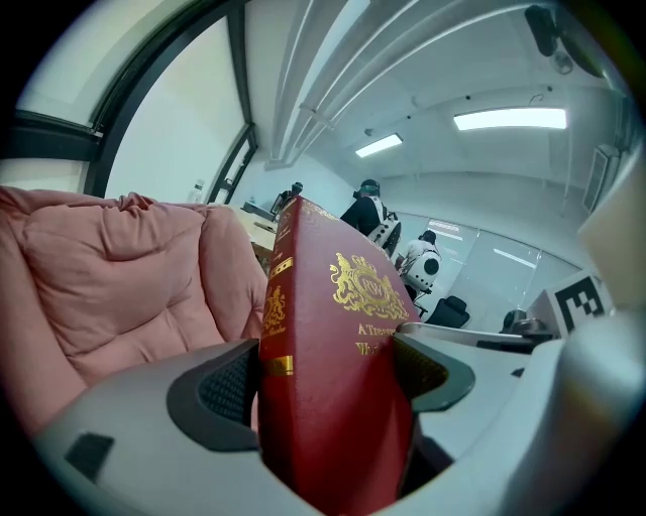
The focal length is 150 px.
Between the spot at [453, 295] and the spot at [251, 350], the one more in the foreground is the spot at [251, 350].
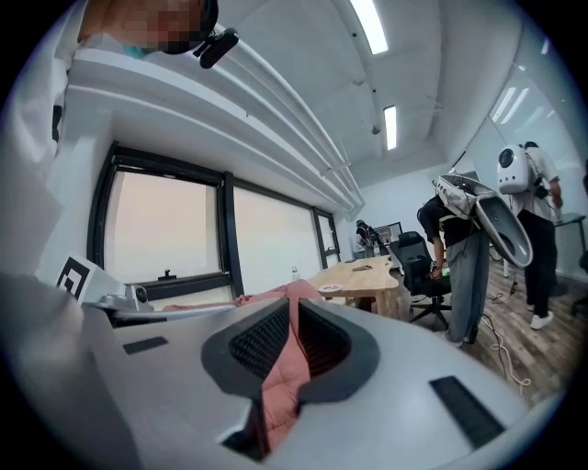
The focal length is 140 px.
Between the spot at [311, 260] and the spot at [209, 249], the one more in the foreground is the spot at [209, 249].
